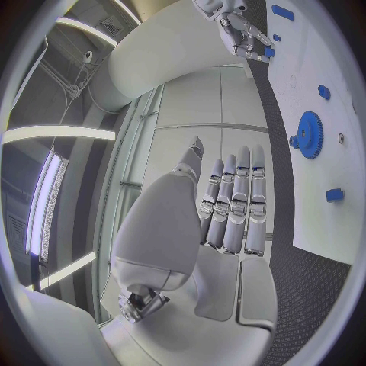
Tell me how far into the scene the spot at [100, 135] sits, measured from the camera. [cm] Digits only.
105.3
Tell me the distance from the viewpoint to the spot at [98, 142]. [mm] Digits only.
1297
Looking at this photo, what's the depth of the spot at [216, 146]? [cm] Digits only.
100.3
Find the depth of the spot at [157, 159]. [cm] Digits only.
125.4
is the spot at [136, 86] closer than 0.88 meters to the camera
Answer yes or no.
No.
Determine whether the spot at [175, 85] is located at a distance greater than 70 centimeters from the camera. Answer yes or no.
Yes.
